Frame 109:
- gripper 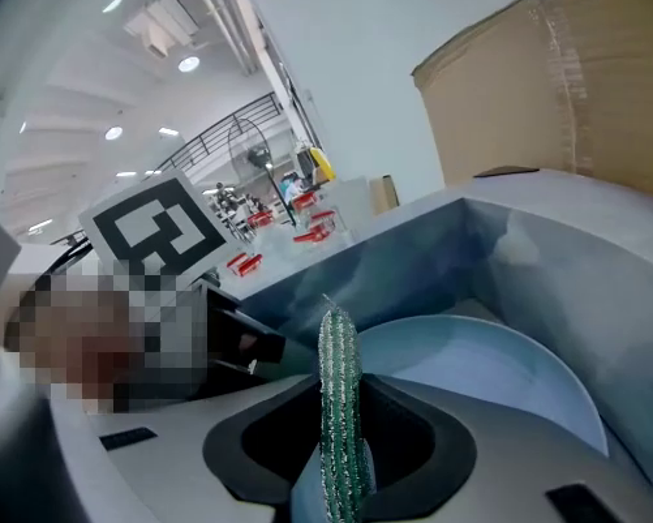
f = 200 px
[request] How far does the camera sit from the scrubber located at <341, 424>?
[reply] 7.8cm
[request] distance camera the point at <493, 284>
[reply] 16.0cm
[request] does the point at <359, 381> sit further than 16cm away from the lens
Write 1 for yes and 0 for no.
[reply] 0
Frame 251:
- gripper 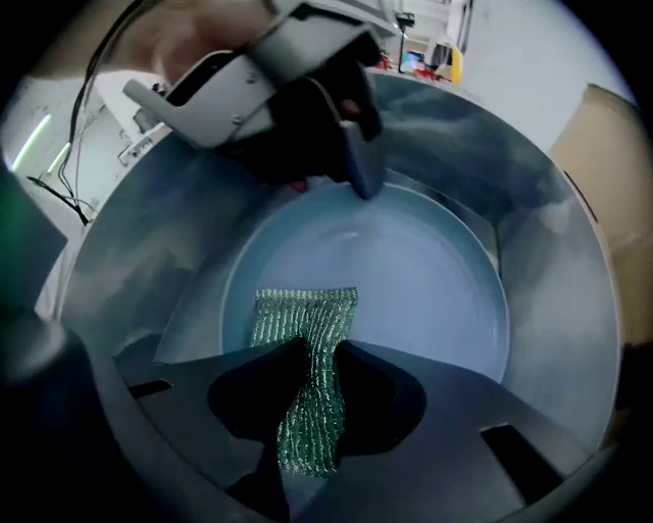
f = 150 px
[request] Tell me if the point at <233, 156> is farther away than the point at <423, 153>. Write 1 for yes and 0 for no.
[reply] 0
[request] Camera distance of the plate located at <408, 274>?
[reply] 13.6cm
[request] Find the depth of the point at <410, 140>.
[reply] 14.5cm
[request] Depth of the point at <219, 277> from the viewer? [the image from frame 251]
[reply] 16.1cm
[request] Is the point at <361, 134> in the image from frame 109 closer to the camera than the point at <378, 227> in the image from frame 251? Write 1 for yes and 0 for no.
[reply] 0
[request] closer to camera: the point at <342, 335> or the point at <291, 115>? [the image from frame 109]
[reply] the point at <342, 335>
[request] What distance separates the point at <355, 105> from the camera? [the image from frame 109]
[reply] 67.1cm
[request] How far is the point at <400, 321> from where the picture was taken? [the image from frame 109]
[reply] 18.2cm
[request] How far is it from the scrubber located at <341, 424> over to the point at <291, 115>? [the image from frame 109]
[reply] 531.9cm
